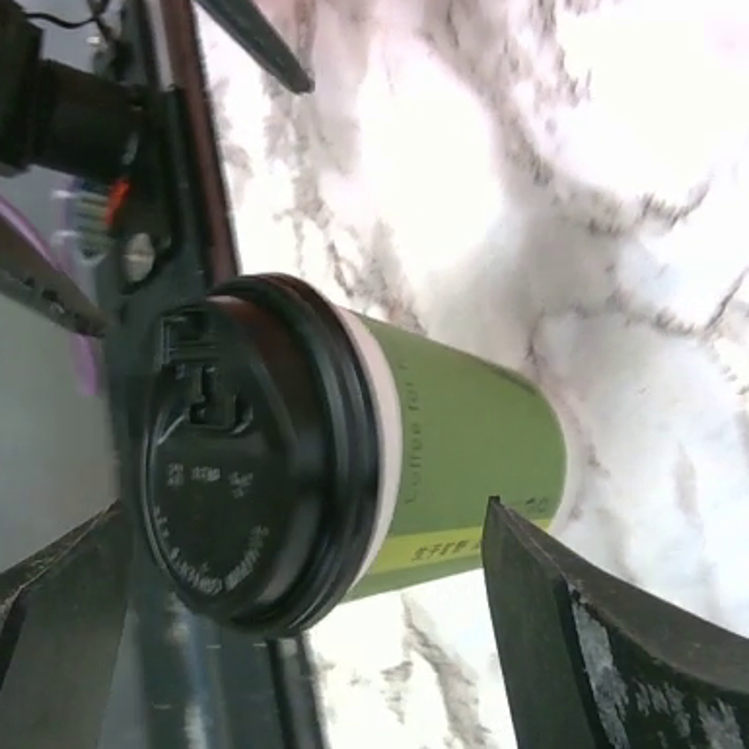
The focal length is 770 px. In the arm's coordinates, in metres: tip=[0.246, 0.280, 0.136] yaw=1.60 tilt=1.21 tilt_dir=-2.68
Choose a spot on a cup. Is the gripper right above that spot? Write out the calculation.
Cup: pixel (327, 450)
Going straight down, the gripper lands at: (367, 531)
Error right in the image ≈ -0.003 m
Error up in the image ≈ 0.016 m
Image right, in the arm's axes = (cos(yaw), sin(yaw)) = (cos(1.60), sin(1.60)) = (-0.029, 1.000)
Image up, in the arm's axes = (-sin(yaw), cos(yaw)) = (-1.000, -0.029)
Move = error right × image right + error up × image up = -0.003 × (-0.029, 1.000) + 0.016 × (-1.000, -0.029) = (-0.016, -0.003) m
Goal = tip + move = (0.246, 0.280) + (-0.016, -0.003) = (0.230, 0.277) m
Distance to move = √((-0.016)² + (-0.003)²) = 0.016 m
Lined up (within 0.02 m)? 0.016 < 0.02, so yes
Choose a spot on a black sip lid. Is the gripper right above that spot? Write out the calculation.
Black sip lid: pixel (259, 446)
Going straight down, the gripper lands at: (367, 531)
Error right in the image ≈ -0.013 m
Error up in the image ≈ 0.017 m
Image right, in the arm's axes = (cos(yaw), sin(yaw)) = (cos(1.60), sin(1.60)) = (-0.029, 1.000)
Image up, in the arm's axes = (-sin(yaw), cos(yaw)) = (-1.000, -0.029)
Move = error right × image right + error up × image up = -0.013 × (-0.029, 1.000) + 0.017 × (-1.000, -0.029) = (-0.017, -0.013) m
Goal = tip + move = (0.246, 0.280) + (-0.017, -0.013) = (0.229, 0.267) m
Distance to move = √((-0.017)² + (-0.013)²) = 0.021 m
Lined up (within 0.02 m)? 0.021 ≥ 0.02, so no
